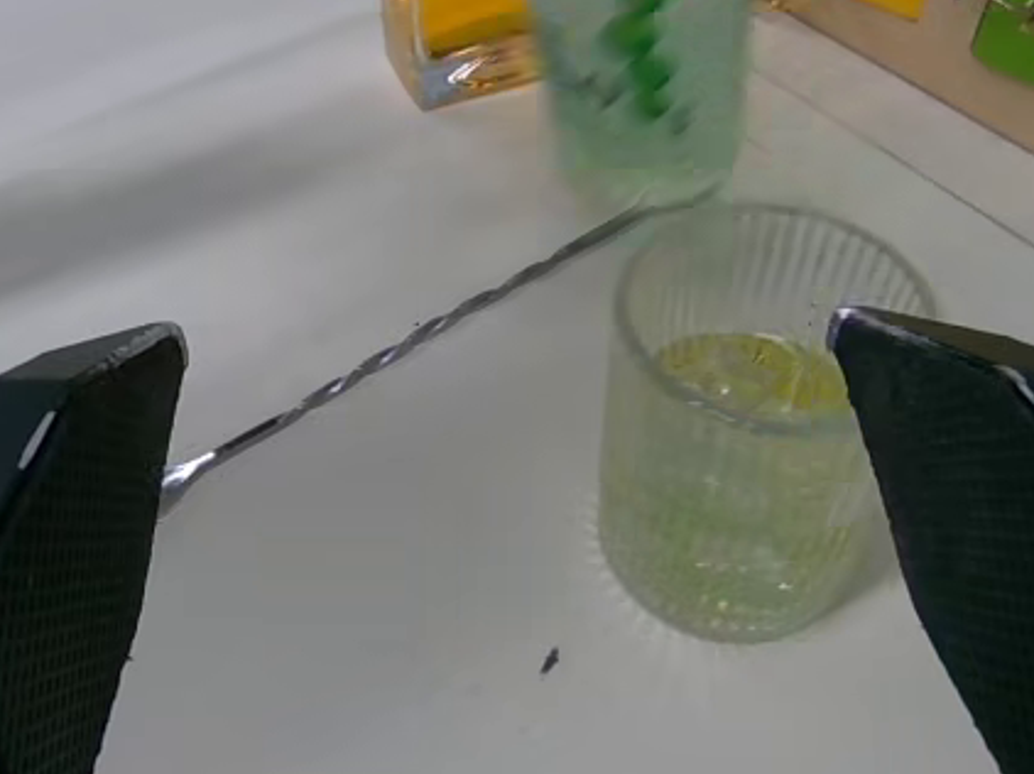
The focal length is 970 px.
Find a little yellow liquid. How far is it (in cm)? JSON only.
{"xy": [731, 508], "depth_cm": 20.3}
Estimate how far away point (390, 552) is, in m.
0.274
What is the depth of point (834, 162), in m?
0.372
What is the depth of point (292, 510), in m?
0.285
